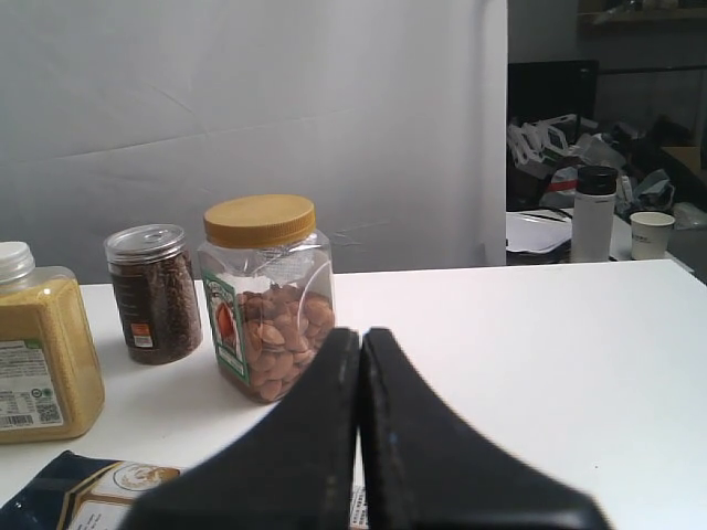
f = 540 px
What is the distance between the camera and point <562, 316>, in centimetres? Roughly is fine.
59 cm
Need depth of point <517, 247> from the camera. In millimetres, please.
1305 mm
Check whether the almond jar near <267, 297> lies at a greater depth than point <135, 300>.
no
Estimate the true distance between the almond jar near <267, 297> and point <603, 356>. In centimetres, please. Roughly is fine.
32 cm
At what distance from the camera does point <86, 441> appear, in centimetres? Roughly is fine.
44 cm
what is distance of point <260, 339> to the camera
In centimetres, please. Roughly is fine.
46 cm
